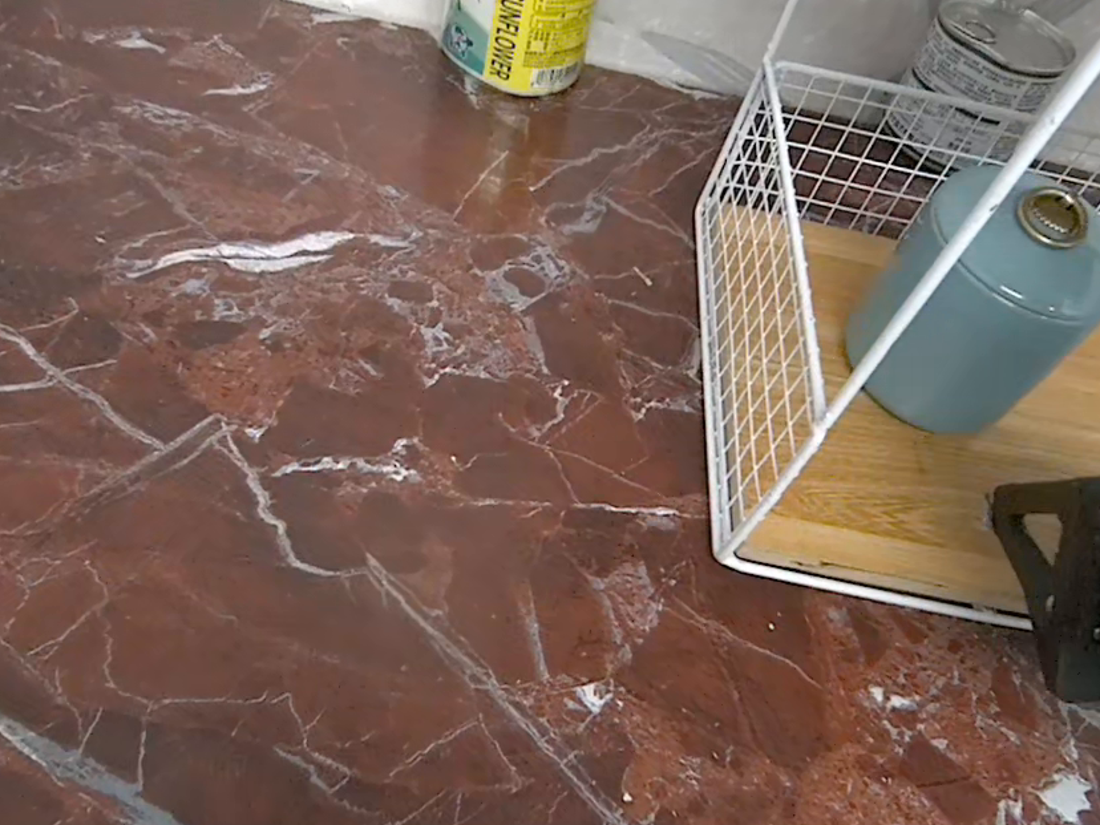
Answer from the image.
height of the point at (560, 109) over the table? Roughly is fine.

0 centimeters.

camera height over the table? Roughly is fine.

29 centimeters.

